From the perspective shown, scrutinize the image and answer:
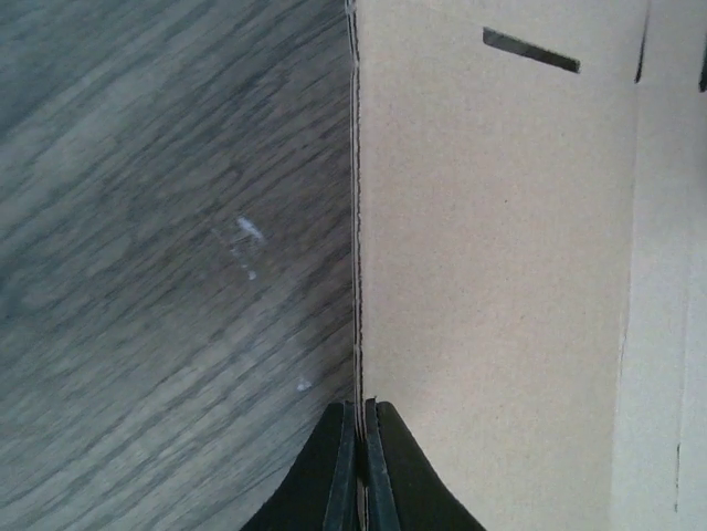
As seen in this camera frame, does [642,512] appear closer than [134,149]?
No

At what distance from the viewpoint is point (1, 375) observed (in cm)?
15.8

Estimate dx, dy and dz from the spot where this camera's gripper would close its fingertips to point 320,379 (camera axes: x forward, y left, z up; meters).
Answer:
(0.075, 0.015, -0.009)

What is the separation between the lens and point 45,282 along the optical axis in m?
0.16

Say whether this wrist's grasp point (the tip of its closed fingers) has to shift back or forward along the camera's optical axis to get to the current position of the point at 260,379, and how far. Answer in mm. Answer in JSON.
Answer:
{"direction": "forward", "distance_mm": 73}

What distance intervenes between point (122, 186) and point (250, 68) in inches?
2.51

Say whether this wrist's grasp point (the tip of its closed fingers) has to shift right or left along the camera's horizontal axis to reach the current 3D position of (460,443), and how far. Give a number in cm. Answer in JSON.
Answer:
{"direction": "right", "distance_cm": 4.1}

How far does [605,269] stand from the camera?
0.615 feet

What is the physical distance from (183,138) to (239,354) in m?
0.08

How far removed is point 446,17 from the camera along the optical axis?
16.5cm

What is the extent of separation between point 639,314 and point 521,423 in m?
0.07

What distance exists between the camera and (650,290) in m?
0.19

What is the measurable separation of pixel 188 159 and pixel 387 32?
87 millimetres

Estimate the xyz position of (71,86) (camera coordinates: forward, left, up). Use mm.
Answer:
(152, 102, 65)

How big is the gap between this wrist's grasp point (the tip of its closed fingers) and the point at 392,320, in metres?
0.07

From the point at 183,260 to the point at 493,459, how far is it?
0.15 m

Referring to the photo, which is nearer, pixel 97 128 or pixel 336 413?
pixel 336 413

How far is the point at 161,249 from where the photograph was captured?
0.16 metres

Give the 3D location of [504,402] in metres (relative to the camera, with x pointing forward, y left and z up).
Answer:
(0.179, -0.061, -0.055)

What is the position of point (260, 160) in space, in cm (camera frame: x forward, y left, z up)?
(16.1, 3.6, 4.0)

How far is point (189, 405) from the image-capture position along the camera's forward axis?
0.17 metres

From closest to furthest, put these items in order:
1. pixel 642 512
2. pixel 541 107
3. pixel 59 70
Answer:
pixel 59 70 → pixel 541 107 → pixel 642 512

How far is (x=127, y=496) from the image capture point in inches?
6.56

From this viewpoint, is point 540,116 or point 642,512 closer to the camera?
point 540,116

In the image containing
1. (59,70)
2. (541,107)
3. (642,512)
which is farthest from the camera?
(642,512)

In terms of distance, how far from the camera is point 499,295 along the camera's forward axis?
0.17 m

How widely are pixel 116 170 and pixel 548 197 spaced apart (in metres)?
0.17
